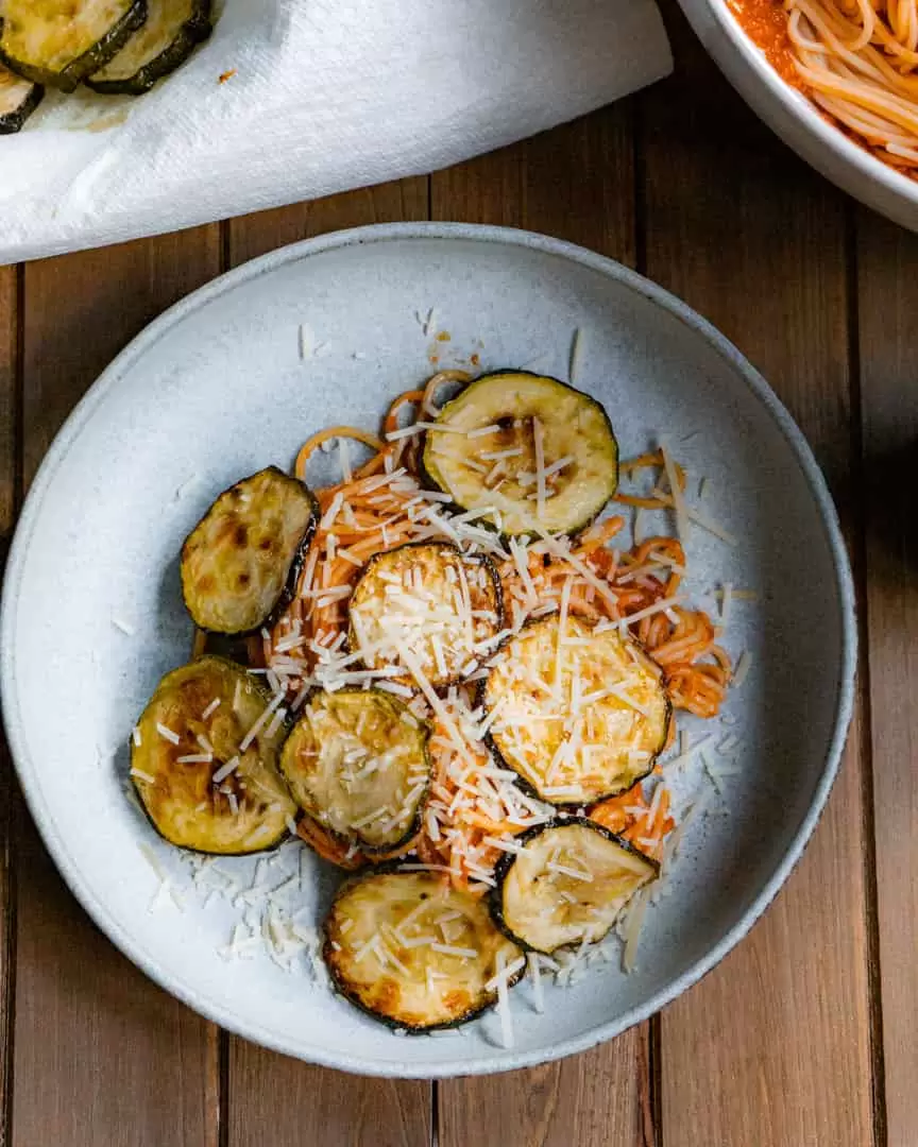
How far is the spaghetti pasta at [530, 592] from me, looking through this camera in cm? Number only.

54.3

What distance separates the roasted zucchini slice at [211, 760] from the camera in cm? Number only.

54.7

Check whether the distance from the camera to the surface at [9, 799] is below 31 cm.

no

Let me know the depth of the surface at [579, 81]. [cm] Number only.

55.7

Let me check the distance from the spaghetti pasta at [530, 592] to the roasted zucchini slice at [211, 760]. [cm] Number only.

10.3

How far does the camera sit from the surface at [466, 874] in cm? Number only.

53.5

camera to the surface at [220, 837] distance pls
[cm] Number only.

54.5

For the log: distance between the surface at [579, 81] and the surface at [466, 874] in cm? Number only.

23.1

